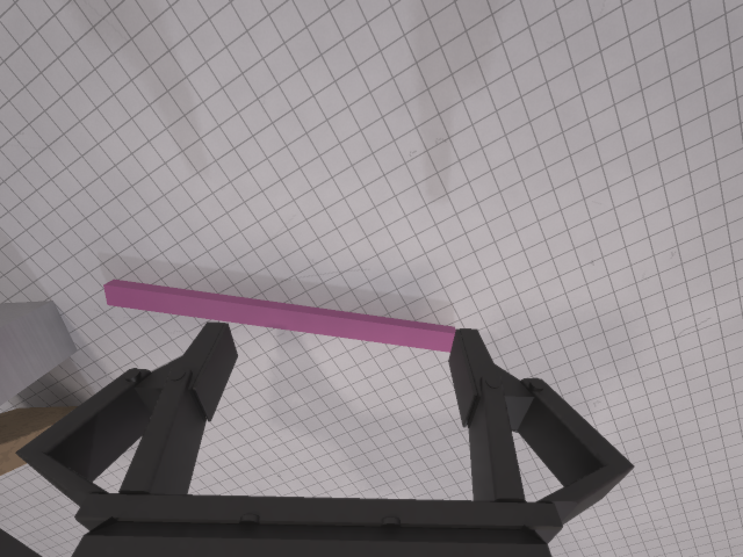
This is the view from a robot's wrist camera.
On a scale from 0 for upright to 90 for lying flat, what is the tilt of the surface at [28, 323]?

0°

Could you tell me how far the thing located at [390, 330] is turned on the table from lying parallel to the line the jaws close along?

6°

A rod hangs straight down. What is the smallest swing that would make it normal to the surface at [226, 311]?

0°

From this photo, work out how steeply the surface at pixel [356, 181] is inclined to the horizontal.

0°

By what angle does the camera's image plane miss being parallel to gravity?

67°

